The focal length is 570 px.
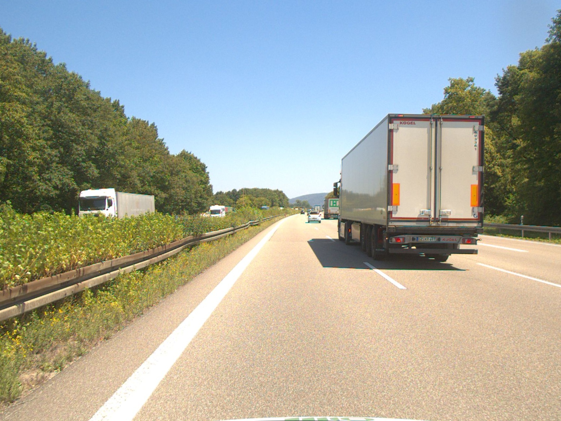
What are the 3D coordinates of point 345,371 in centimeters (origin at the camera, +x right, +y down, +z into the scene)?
(63, 148, 544)

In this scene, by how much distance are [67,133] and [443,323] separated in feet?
233

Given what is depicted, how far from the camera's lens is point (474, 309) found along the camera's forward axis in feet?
29.3

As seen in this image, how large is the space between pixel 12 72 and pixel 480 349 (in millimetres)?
64792

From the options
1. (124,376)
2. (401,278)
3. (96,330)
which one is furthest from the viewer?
(401,278)

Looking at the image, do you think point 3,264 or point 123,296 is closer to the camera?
point 3,264

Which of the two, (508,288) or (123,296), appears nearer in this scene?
(123,296)

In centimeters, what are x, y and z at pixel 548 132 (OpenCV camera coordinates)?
(2211, -616, 4586)

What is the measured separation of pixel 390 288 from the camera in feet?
37.0

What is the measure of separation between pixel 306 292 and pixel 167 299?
102 inches

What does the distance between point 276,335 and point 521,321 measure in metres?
3.58

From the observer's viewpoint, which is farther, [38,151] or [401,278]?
[38,151]

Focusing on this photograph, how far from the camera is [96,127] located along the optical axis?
7839cm

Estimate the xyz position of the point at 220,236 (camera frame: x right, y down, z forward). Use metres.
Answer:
(-2.40, 0.99, 22.62)

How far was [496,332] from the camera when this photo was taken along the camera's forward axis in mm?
7224

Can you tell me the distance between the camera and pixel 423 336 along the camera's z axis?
6963 millimetres

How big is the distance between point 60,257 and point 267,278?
6578 millimetres

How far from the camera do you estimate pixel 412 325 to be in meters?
7.61

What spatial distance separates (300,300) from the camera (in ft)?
31.7

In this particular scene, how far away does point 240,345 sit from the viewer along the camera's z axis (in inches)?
254

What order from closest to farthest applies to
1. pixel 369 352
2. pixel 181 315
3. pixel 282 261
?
pixel 369 352 → pixel 181 315 → pixel 282 261

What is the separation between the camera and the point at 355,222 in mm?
24909

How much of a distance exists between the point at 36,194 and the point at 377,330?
195 feet
